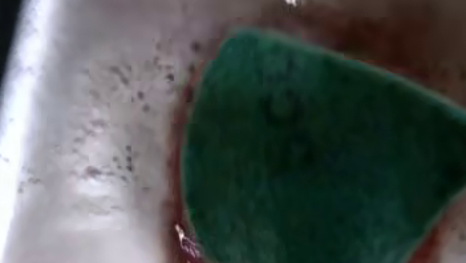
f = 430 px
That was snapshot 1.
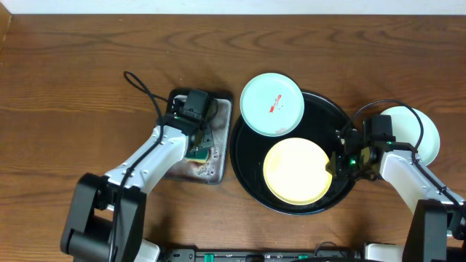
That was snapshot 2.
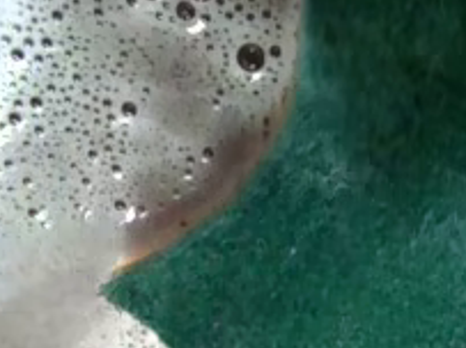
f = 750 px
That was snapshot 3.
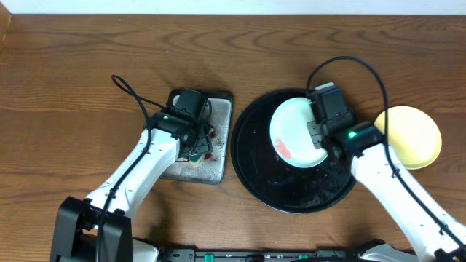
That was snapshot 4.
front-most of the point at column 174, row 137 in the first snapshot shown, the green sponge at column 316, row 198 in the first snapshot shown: the green sponge at column 316, row 198 in the first snapshot shown
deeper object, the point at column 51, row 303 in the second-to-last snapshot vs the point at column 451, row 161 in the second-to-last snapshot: the point at column 51, row 303 in the second-to-last snapshot
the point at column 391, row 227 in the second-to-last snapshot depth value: 120 millimeters
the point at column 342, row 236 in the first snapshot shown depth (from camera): 86 millimeters
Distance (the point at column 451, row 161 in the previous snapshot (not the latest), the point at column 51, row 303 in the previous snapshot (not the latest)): 85 millimeters
